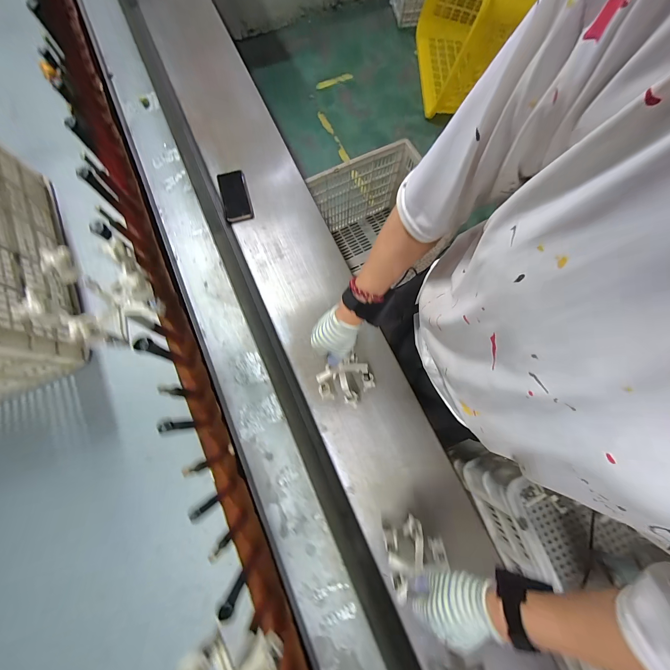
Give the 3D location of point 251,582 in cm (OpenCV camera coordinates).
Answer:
(-12.1, 35.8, 41.2)

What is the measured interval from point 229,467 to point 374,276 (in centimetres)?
38.8

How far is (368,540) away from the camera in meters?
0.61

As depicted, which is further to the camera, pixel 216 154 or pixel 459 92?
pixel 459 92

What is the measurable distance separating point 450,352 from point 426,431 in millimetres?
402

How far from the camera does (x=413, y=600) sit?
17.51 inches

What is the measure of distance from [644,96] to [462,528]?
692 millimetres

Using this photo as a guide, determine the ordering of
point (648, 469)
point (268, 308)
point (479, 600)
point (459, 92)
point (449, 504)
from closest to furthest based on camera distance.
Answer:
1. point (648, 469)
2. point (479, 600)
3. point (449, 504)
4. point (268, 308)
5. point (459, 92)

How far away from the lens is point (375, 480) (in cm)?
63.7

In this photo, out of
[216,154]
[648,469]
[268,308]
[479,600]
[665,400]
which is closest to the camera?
[665,400]

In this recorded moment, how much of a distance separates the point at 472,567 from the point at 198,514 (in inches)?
20.19

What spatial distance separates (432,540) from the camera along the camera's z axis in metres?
0.57

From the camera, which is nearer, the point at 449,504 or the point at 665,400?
the point at 665,400

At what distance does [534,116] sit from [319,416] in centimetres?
61.9

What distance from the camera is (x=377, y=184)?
52.40 inches

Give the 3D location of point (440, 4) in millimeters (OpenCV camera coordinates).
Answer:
(562, -1751, 1508)

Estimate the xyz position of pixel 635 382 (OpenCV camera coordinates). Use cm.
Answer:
(16.9, 2.7, 16.0)

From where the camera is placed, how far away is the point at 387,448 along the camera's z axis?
65.6cm

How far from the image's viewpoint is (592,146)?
0.14 meters

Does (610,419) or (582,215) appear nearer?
(582,215)

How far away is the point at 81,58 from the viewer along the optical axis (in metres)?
0.66

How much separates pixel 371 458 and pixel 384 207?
4.207ft

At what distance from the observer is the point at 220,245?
29.85 inches
